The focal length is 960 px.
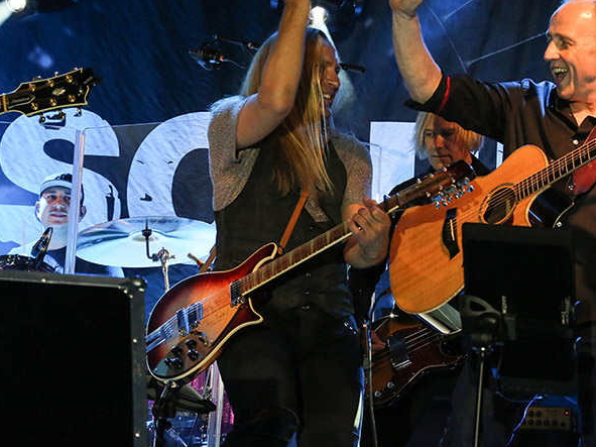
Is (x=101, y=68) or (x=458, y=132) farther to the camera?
(x=101, y=68)

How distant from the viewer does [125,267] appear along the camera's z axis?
7029 mm

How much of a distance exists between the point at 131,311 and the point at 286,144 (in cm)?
180

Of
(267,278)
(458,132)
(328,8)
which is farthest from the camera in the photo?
(328,8)

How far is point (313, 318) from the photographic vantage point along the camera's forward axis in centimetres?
386

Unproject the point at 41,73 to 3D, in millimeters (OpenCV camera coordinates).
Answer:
(-1866, -1099, 7075)

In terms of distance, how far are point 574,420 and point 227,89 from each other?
142 inches

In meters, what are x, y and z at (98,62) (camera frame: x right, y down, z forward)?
(-1.46, -1.18, 7.08)

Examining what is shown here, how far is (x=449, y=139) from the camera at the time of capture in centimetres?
545

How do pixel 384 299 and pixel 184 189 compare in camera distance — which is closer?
pixel 384 299

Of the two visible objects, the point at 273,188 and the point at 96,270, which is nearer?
the point at 273,188

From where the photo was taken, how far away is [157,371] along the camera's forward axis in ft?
13.2

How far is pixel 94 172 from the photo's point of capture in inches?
274

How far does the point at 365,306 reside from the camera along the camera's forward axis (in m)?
5.14

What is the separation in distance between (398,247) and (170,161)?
312cm

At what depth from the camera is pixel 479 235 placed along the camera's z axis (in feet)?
11.1

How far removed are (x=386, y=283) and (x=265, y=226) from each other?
262cm

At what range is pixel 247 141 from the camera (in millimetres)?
4032

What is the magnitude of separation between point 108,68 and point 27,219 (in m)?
1.24

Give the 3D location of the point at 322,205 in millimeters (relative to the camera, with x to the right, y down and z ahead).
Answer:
(105, -79, 4150)

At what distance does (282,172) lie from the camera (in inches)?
159

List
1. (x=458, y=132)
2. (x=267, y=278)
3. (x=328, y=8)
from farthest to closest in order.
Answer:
(x=328, y=8) → (x=458, y=132) → (x=267, y=278)

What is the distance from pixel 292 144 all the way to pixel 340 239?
1.51 feet
